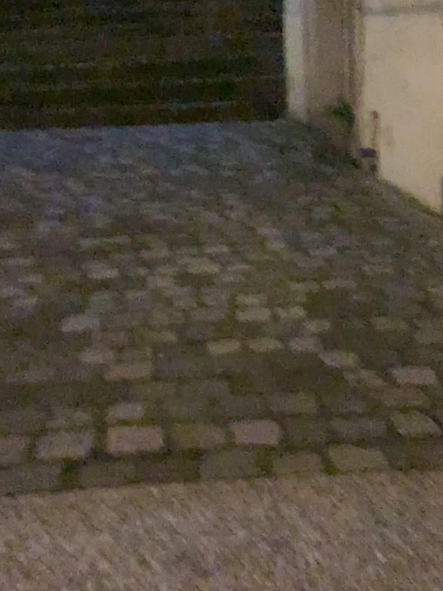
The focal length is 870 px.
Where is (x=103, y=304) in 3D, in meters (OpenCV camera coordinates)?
(-0.30, 0.02, 2.19)

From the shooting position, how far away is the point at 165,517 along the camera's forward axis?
1.23 m

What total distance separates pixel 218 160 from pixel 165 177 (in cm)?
49

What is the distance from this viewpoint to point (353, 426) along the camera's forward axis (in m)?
1.46

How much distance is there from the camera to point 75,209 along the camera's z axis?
3.37 metres

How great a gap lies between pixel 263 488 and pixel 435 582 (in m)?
0.34

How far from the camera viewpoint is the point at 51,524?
1.22 meters

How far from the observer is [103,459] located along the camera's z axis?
55.2 inches

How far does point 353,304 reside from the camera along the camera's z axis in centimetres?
212

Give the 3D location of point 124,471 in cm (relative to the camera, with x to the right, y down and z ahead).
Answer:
(-15, 28, 136)

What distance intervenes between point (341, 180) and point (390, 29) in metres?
0.69

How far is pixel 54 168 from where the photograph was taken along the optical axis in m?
4.34

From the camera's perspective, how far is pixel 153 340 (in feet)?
6.28

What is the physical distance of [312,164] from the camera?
4216 millimetres

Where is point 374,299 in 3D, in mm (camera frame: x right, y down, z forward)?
(379, 11, 2144)
